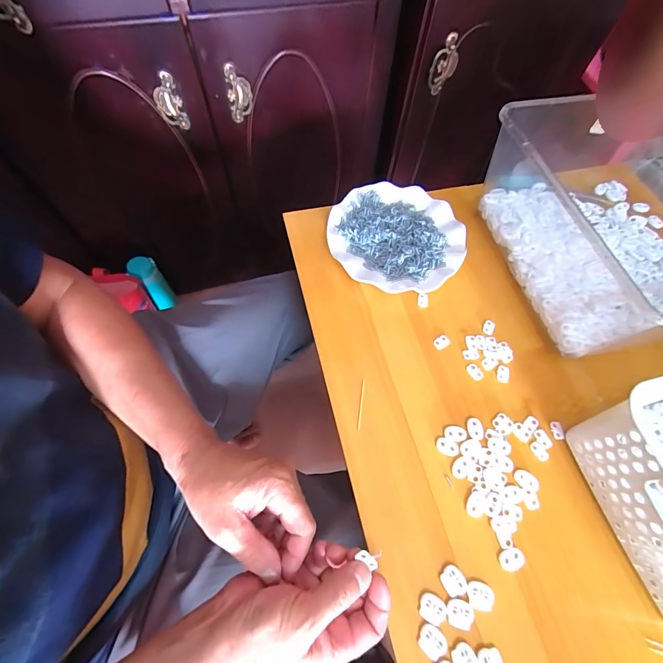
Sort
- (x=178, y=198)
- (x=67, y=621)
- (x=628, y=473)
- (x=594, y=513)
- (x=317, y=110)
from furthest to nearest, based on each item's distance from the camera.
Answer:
(x=178, y=198)
(x=317, y=110)
(x=594, y=513)
(x=628, y=473)
(x=67, y=621)

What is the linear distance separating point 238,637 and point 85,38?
0.689 meters

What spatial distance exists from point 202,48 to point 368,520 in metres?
0.668

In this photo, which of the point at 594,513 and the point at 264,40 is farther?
the point at 264,40

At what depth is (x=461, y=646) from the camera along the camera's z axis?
280 millimetres

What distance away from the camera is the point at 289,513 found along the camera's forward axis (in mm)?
269

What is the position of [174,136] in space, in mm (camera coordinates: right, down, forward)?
(-279, -347, 603)

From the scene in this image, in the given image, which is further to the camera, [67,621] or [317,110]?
[317,110]

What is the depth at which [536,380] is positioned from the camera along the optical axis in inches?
15.43

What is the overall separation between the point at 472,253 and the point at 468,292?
7.0cm

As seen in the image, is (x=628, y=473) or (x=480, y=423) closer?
(x=628, y=473)

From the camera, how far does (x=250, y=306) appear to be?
1.719 feet

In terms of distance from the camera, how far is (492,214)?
18.79 inches

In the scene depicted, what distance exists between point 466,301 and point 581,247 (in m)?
0.174

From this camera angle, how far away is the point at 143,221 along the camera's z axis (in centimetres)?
74.3

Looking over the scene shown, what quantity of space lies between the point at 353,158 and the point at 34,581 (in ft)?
2.653

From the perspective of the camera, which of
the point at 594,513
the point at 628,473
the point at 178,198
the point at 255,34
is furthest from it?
the point at 178,198

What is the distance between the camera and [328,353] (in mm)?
400

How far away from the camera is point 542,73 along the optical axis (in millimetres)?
637

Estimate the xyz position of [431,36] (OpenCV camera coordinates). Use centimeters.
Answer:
(16.0, -47.5, 54.7)

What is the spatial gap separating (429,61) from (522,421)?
1.933 ft

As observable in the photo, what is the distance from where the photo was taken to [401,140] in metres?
0.703

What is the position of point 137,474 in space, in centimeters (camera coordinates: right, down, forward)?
(-18.4, 13.6, 32.2)
